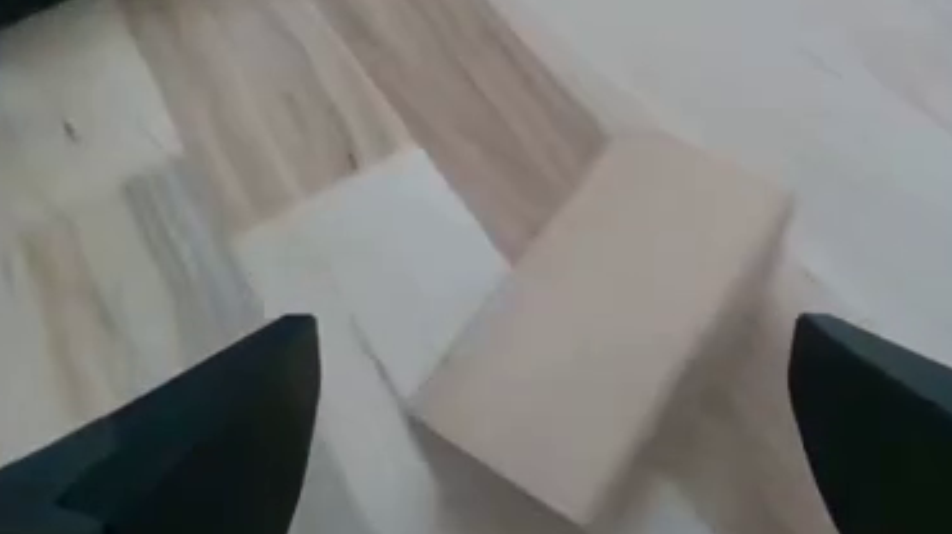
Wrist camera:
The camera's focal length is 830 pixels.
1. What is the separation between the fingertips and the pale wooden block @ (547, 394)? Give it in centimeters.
0.6
